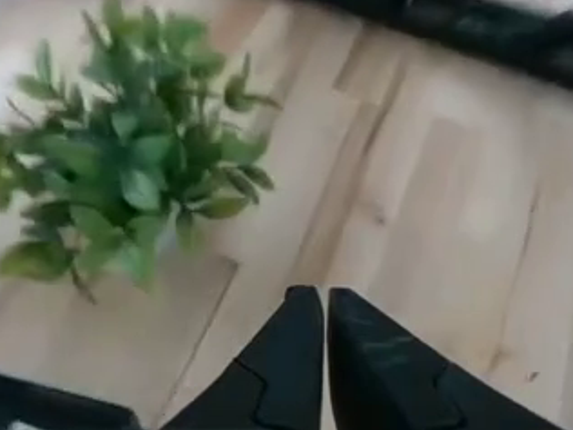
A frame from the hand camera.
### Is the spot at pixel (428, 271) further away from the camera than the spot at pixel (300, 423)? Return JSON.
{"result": true}

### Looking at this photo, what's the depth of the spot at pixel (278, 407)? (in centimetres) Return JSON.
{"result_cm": 6.2}

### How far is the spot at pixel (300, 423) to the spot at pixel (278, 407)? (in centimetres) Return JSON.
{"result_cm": 0.3}

